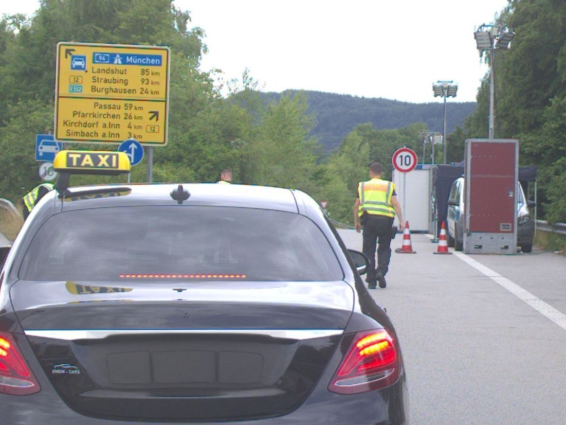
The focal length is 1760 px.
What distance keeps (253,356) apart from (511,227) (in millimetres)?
35279

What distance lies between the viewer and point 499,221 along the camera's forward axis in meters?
41.3

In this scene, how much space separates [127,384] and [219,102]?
58287mm

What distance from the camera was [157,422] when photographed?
629 centimetres

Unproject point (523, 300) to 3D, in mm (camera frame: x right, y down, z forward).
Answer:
(3104, 1133, 22746)

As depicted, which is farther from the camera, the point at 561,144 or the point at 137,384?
the point at 561,144

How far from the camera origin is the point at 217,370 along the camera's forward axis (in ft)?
20.8

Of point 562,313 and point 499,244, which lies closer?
point 562,313

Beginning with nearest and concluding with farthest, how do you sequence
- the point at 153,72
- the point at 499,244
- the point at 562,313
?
the point at 562,313
the point at 499,244
the point at 153,72

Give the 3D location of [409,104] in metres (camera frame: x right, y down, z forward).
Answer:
(3.01, -2.54, 41.77)

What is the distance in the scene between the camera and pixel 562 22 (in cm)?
6017

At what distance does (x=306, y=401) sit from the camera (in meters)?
6.28

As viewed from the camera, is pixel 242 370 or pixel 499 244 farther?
pixel 499 244

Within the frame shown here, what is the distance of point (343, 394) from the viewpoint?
6.34 m

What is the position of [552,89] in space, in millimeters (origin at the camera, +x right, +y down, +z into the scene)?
(9250, -4172, 60311)

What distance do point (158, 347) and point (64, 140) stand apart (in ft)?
166

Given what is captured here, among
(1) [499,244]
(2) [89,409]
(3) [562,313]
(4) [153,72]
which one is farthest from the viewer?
(4) [153,72]

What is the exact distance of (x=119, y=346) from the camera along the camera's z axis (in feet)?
20.7

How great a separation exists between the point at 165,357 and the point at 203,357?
139 mm

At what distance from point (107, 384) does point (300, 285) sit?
776 millimetres

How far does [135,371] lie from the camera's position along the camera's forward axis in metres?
6.44

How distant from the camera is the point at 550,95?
60.4 meters

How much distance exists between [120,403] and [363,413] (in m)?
0.88
